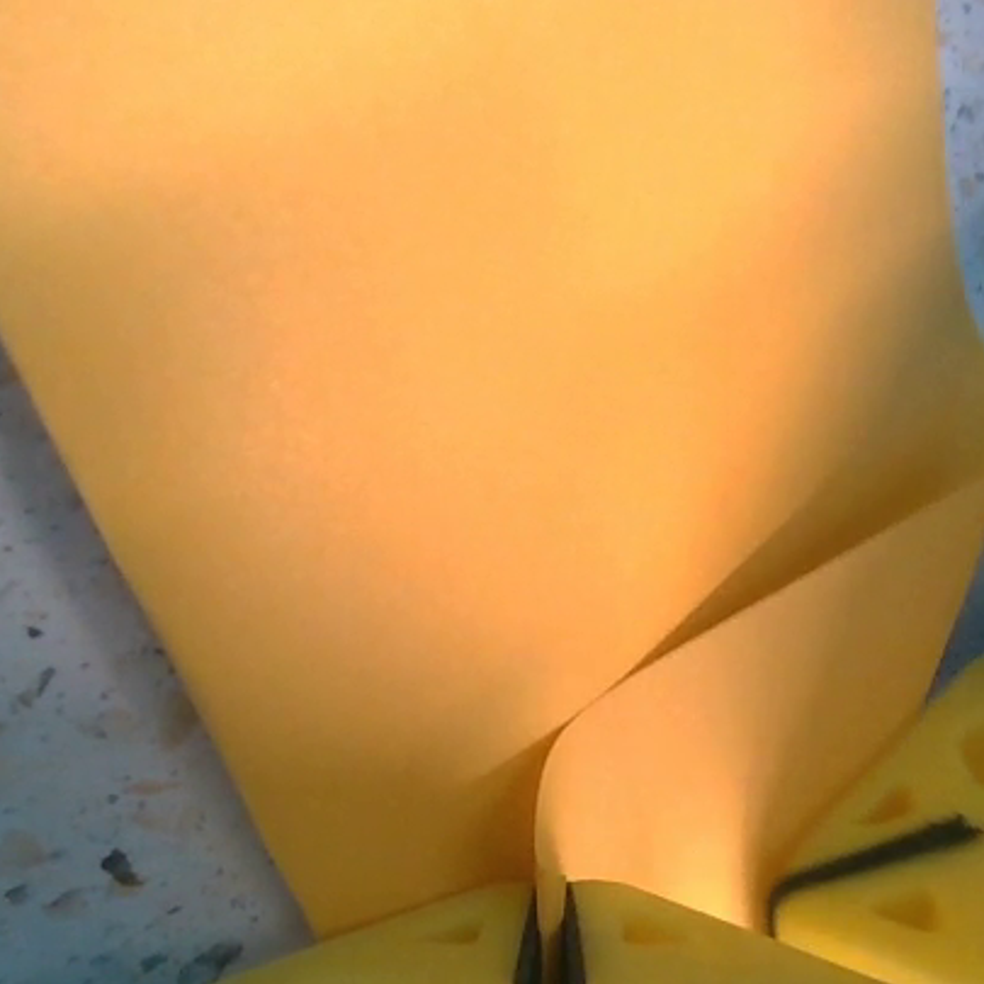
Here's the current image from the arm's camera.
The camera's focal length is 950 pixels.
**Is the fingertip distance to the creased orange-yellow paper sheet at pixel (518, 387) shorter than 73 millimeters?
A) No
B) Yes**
B

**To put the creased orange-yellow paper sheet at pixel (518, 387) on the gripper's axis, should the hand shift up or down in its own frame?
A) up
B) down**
A

